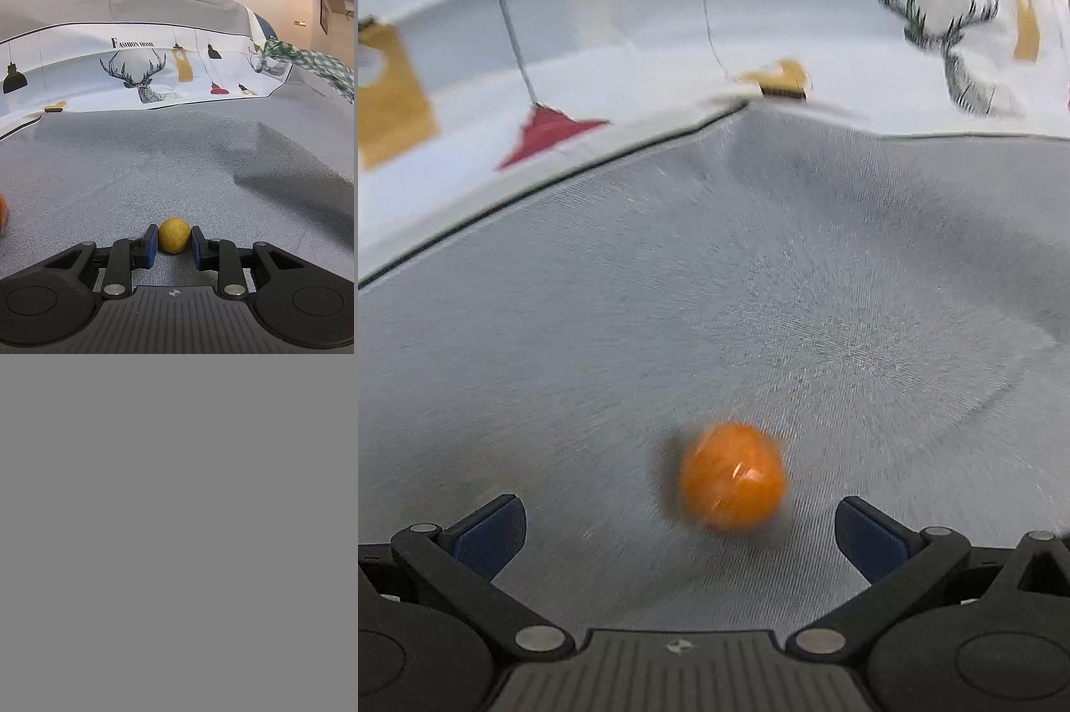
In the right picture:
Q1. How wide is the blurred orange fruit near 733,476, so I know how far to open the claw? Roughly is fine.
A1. ~4 centimetres

